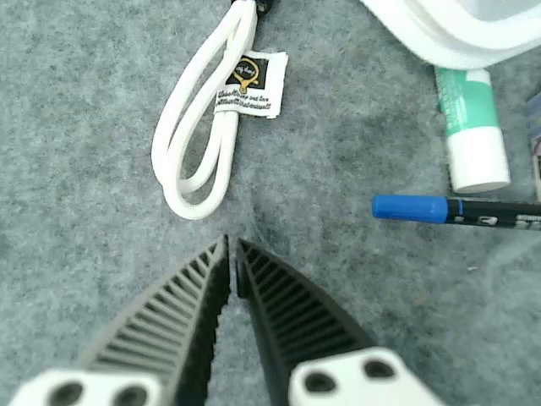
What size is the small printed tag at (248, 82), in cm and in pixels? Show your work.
Actual size: about 2.4 cm
Endpoints: (226, 80), (283, 86)
Size in the image = sqrt((283 - 226)^2 + (86 - 80)^2) = 57 px
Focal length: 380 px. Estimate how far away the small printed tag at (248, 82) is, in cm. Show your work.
Depth = focal length * actual size / size in the image = 380 * 2.4 / 57 = 16.0 cm
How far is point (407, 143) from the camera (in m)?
0.163
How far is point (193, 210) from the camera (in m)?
0.145
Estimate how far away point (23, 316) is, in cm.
14.6
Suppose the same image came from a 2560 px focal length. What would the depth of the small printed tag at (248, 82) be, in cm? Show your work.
Depth = focal length * actual size / size in the image = 2560 * 2.4 / 57 = 107.8 cm
